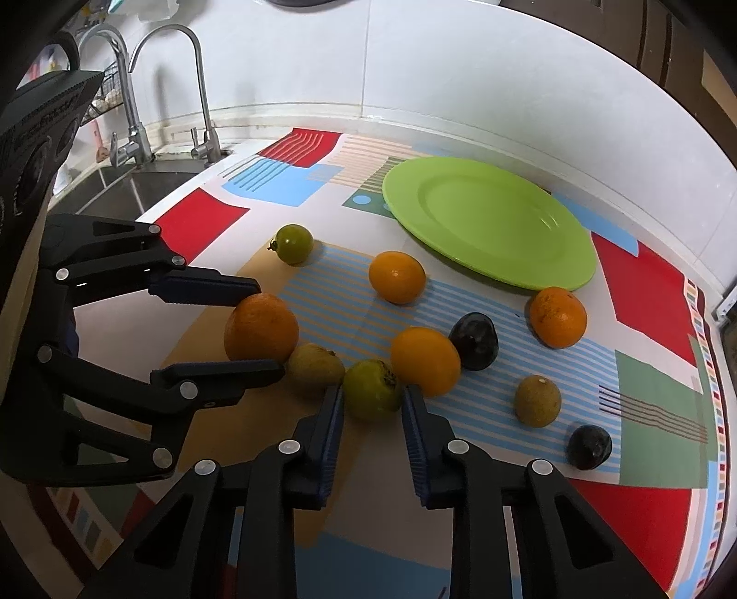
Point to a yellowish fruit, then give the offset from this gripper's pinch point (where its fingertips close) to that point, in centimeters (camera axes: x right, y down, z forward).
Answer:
(316, 369), offset (-2.6, -1.3, -0.5)

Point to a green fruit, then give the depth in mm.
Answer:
(372,390), 118 mm

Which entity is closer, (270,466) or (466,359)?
(270,466)

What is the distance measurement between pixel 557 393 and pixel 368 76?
0.406m

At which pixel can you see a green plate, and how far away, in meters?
(488, 221), 0.242 meters

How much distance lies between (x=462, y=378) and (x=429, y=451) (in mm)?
82

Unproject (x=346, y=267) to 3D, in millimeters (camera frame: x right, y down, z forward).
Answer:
(-18, -34, 195)

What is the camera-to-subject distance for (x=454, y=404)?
14.0 centimetres

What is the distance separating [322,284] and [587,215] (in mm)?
346

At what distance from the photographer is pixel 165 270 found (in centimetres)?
10.7

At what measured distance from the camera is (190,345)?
14.8 cm

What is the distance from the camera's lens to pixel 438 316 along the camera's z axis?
0.573ft

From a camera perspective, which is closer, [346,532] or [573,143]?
[346,532]

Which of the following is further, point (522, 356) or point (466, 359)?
point (522, 356)

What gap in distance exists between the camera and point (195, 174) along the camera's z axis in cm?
34.4

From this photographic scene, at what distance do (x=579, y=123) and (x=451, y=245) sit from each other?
0.883 feet

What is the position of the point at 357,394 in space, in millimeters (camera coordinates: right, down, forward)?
(-7, 34, 120)

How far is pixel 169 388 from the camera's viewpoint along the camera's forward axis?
0.082 metres

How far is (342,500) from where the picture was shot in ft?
0.355

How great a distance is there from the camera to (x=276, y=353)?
0.127 m
